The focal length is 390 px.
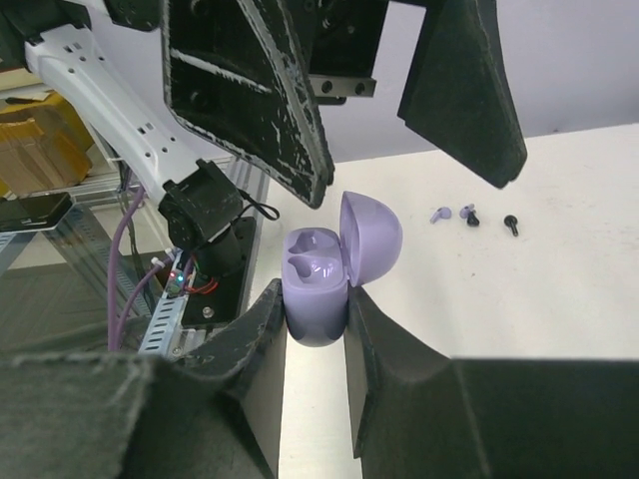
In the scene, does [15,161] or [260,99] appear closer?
[260,99]

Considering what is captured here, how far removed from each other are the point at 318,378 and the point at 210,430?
0.353 m

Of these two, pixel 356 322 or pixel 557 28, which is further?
pixel 557 28

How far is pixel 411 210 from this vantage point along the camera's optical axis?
0.559 metres

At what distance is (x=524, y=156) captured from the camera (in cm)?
14.8

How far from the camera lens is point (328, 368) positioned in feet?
1.293

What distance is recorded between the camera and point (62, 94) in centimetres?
40.7

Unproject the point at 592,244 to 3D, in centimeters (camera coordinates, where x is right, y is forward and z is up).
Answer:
(32.5, 46.0, -0.3)

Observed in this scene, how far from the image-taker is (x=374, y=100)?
2.270 feet

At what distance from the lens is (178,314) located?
0.484 meters

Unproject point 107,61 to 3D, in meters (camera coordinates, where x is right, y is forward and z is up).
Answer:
(-0.230, 0.414, 0.195)

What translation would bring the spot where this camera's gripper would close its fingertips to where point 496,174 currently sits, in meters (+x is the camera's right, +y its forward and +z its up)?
(0.072, 0.006, 0.045)

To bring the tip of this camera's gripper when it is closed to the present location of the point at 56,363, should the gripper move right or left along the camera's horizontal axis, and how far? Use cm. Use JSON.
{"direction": "left", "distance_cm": 2.2}

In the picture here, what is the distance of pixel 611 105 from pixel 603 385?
2.837 feet

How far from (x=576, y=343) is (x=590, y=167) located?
0.324 m

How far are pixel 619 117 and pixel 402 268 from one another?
0.564 metres

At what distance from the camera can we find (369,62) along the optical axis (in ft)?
0.645

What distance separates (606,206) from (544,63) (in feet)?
0.950

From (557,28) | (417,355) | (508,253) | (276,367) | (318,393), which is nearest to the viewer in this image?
(417,355)

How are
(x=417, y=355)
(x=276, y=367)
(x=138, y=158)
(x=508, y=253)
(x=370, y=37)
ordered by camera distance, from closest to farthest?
1. (x=417, y=355)
2. (x=276, y=367)
3. (x=370, y=37)
4. (x=138, y=158)
5. (x=508, y=253)

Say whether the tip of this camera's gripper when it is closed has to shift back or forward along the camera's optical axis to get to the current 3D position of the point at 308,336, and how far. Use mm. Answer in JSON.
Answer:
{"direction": "back", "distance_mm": 26}

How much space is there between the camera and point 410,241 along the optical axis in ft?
1.680

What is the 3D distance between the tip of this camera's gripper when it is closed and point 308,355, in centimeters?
27.9

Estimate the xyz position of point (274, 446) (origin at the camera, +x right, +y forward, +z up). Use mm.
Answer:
(-12, 100, -53)

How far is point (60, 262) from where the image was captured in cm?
78.5

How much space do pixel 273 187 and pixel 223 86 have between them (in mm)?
526

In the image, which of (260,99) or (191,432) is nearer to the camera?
(191,432)
